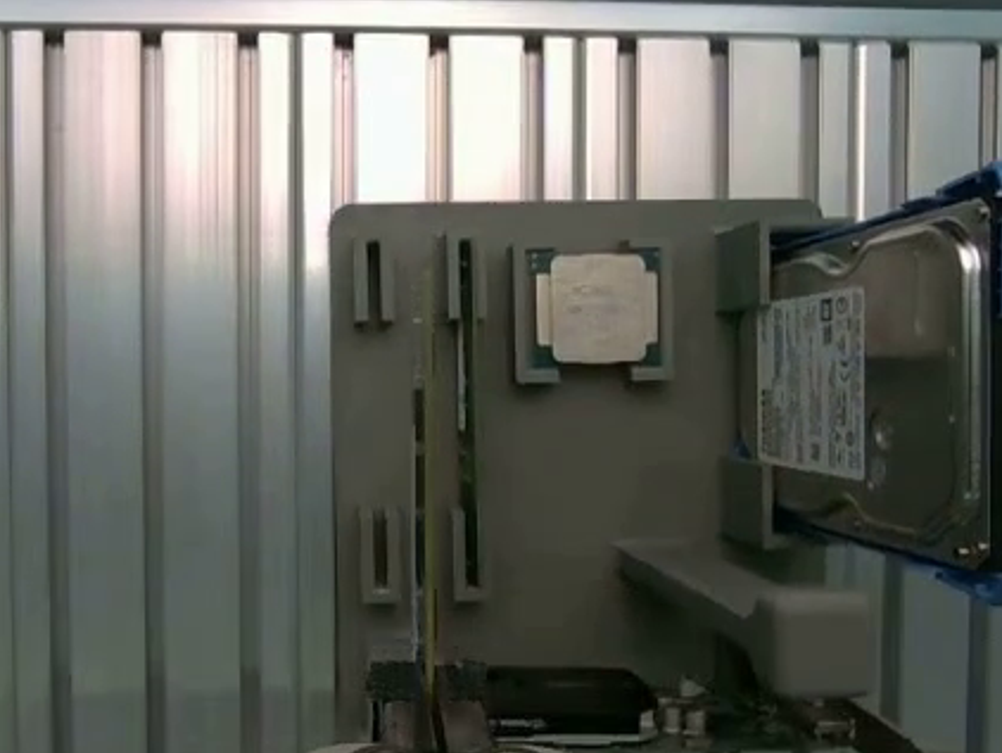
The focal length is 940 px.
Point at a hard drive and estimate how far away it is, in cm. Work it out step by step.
Position in the image: (898, 428)
Endpoints: (884, 219), (901, 551)
Apparent size = sqrt((901 - 884)^2 + (551 - 219)^2) = 332 px
Actual size: about 10.2 cm
Distance = focal length * actual size / apparent size = 940 * 10.2 / 332 = 28.9 cm
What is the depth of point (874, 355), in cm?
28.7
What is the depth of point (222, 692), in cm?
39.1
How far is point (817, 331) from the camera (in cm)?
32.0
